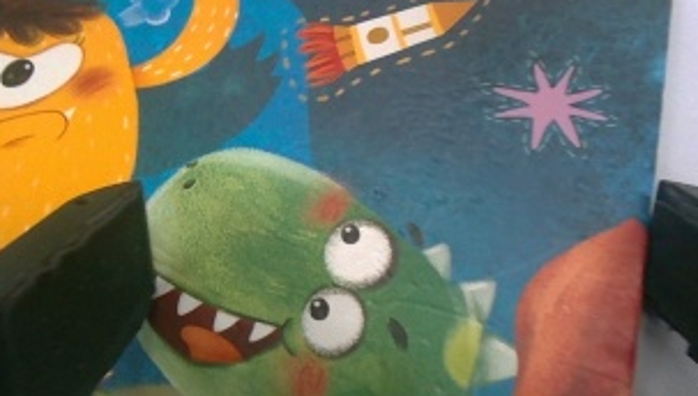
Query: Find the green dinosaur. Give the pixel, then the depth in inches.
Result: <323, 316>, 3.3 in
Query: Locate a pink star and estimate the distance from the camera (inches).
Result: <551, 104>, 3.7 in
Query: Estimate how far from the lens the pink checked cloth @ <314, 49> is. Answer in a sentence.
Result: I can't tell, because I don't see any pink checked cloth.
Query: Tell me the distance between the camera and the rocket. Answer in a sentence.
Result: It's about 4.1 in away.
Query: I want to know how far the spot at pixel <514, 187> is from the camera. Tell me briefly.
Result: Around 3.5 in.
